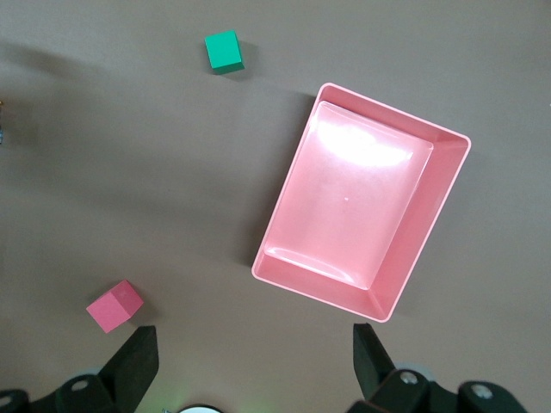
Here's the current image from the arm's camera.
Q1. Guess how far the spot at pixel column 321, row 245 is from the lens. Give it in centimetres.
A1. 63.1

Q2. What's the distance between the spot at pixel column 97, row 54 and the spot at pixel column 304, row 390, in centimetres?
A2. 75.7

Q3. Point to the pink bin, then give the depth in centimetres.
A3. column 362, row 202, 61.1 centimeters

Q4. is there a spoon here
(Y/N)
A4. N.

